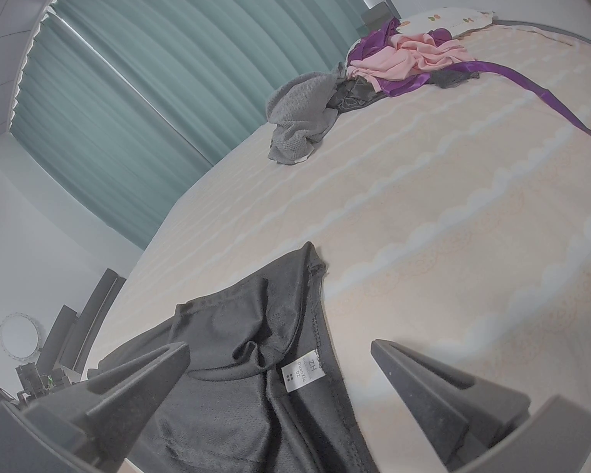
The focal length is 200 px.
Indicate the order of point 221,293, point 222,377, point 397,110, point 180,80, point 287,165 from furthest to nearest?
1. point 180,80
2. point 287,165
3. point 397,110
4. point 221,293
5. point 222,377

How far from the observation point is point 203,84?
1154 millimetres

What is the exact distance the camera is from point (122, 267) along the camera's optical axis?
185.8 centimetres

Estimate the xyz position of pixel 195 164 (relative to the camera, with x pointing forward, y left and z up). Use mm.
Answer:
(1568, 857, 644)

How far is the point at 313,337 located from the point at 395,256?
0.265 ft

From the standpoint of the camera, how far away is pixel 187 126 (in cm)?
134.2

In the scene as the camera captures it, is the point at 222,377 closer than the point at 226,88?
Yes

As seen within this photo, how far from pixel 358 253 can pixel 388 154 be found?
0.137 metres

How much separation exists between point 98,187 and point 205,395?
2591mm

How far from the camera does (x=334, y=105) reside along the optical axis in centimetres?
40.3

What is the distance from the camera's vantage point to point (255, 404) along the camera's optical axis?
105 mm

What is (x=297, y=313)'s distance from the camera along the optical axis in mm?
141

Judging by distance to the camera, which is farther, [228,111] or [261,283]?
[228,111]

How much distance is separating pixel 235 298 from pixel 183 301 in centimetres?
15.8

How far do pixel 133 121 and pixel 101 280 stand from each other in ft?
5.658

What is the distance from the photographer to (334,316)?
0.135m

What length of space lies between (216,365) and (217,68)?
65.84 inches

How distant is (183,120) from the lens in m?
1.305

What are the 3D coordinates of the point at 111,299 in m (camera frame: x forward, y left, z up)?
(1.604, 2.025, -0.686)

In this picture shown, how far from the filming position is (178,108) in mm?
1236

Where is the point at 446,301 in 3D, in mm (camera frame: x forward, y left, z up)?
(98, -88, -36)

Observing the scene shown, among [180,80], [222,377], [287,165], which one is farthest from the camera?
[180,80]

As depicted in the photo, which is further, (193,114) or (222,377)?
(193,114)
